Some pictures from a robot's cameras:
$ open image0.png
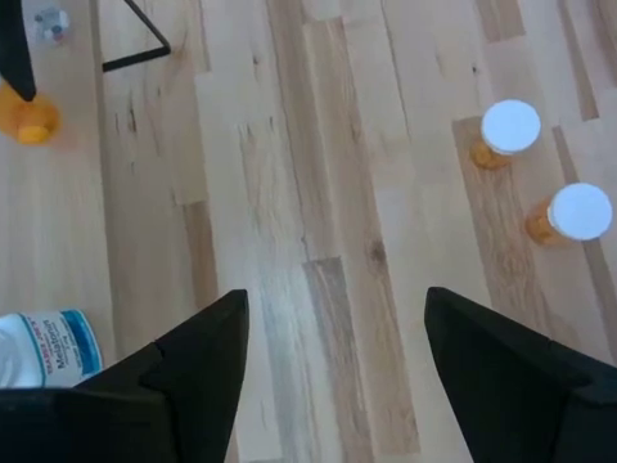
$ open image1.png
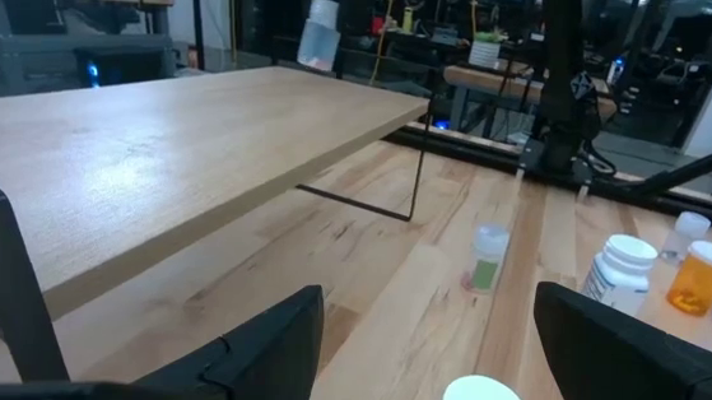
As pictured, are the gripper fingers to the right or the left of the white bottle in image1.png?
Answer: left
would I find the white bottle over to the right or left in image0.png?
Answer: left
